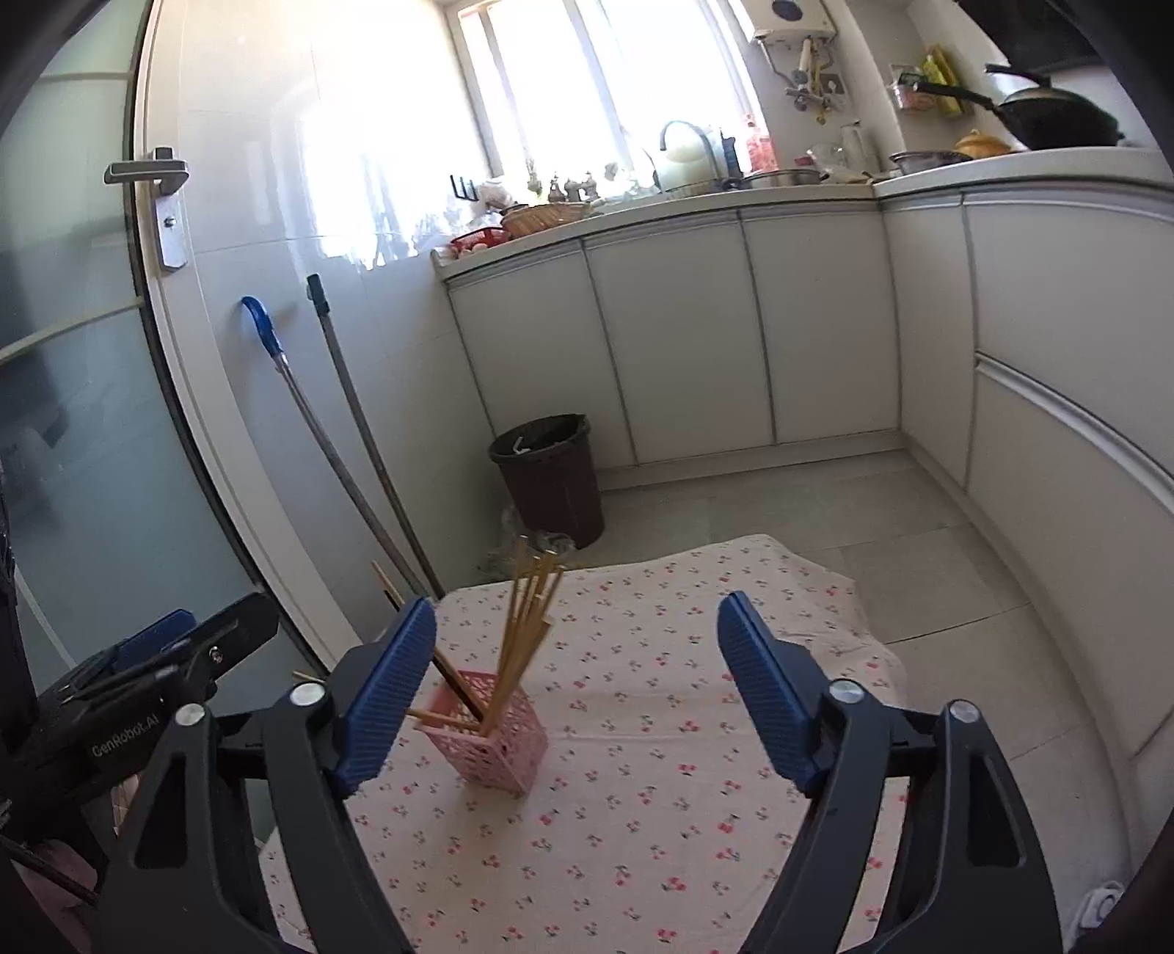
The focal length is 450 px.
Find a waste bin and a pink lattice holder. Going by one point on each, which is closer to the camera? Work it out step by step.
Waste bin: at (544, 459), depth ≈ 102.2 cm
Pink lattice holder: at (499, 759), depth ≈ 31.4 cm
Comparison: 31.4 < 102.2
Closer: pink lattice holder
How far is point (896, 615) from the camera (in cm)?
66.3
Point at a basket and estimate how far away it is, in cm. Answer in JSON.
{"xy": [532, 220], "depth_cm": 110.9}
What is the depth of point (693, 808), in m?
0.291
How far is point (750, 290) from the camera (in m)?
1.005
